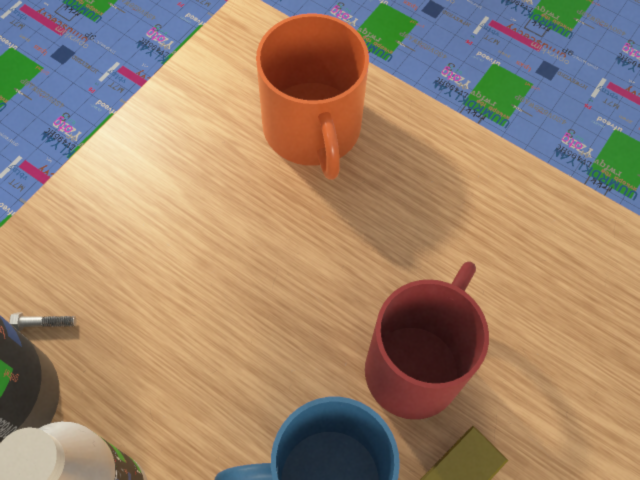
Q: Report the depth value at the mug near x=312, y=73. Report lengths in millimetres. Answer in a sentence.
A: The distance between the lens and the mug near x=312, y=73 is 627 mm.
Q: Report the depth value at the bolt near x=40, y=321. Report lengths in millimetres. Answer in a sentence.
A: The distance between the lens and the bolt near x=40, y=321 is 536 mm.
Q: Report the depth value at point x=349, y=412. Report lengths in millimetres. Answer in a sentence.
A: The distance between the lens and point x=349, y=412 is 445 mm.
Q: Report the depth value at point x=303, y=70. Report lengths in millimetres. Answer in a sentence.
A: The distance between the lens and point x=303, y=70 is 622 mm.
Q: Report the depth value at point x=381, y=75. Report lengths in millimetres. Answer in a sentence.
A: The distance between the lens and point x=381, y=75 is 648 mm.
Q: Report the depth value at point x=317, y=0. Report lengths in millimetres. Answer in a sentence.
A: The distance between the lens and point x=317, y=0 is 1605 mm.
Q: Is point x=349, y=392 at less than 400 mm from the camera?
A: no
Q: How far apart are point x=381, y=75 and the bolt near x=40, y=321 in real space, point to point (millimetres)? Answer in a sentence.
A: From point x=381, y=75 to the bolt near x=40, y=321 it is 351 mm.
